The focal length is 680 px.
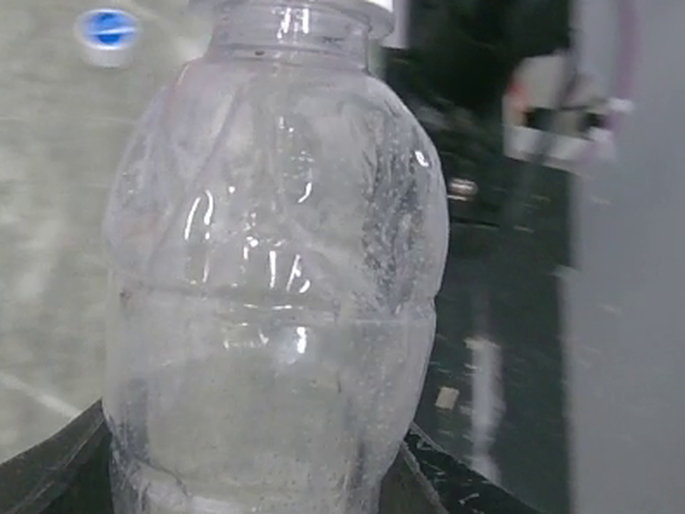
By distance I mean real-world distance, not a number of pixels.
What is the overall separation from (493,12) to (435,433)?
0.21 metres

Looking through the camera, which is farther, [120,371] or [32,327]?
[32,327]

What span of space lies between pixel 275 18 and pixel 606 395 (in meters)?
0.34

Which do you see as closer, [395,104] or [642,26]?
[395,104]

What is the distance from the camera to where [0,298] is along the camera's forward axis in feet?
1.07

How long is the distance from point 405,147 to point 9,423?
0.28 meters

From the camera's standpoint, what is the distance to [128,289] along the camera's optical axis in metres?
0.09

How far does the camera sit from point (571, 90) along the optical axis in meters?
0.47

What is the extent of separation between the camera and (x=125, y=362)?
92 millimetres

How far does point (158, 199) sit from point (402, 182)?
34mm

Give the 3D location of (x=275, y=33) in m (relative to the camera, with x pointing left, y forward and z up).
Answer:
(0.010, 0.100, 0.032)

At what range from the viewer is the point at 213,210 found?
0.292 ft

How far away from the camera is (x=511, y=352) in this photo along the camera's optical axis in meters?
0.38

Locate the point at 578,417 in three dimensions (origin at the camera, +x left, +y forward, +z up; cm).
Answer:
(-12.8, 37.3, -8.8)

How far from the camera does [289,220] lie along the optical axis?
0.290ft

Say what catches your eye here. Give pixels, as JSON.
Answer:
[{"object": "clear bottle", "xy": [268, 338]}]

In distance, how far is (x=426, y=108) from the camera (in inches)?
16.77

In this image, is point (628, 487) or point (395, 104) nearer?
point (395, 104)
